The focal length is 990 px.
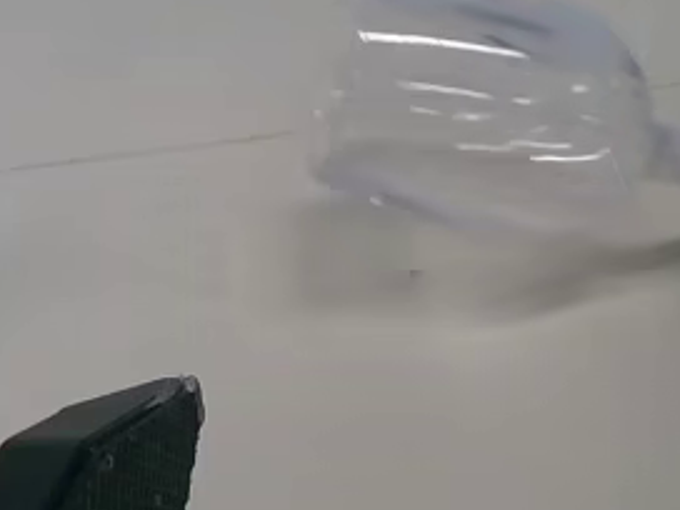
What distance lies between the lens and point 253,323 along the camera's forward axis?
310 millimetres

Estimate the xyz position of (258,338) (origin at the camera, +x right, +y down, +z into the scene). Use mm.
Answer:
(-24, 26, 305)

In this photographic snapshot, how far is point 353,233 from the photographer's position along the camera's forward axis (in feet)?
1.150

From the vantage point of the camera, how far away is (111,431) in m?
0.082

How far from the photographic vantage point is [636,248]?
1.129 feet

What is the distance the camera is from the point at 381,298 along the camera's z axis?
1.056 feet

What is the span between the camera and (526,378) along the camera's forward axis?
29.1 cm

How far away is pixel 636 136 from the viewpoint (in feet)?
0.933

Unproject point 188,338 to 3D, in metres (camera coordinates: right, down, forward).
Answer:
(-0.045, 0.026, 0.304)

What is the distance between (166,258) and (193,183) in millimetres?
48

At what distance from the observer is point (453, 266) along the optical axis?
1.102 feet

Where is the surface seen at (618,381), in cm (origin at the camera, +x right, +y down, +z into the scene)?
(8.5, 3.8, 28.9)

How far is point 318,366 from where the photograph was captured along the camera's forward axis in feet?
0.966
